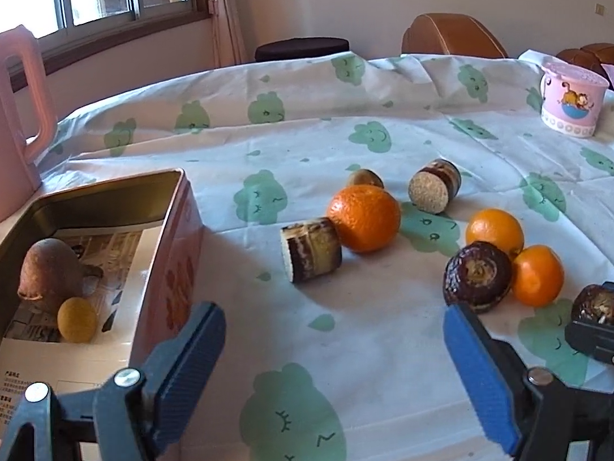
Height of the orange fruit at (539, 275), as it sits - 0.03 m.
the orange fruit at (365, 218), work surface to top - 0.03 m.
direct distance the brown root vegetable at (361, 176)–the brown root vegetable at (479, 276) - 0.12 m.
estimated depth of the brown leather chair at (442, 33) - 1.25 m.
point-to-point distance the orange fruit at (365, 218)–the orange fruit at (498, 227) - 0.08 m.
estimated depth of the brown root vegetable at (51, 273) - 0.16 m.
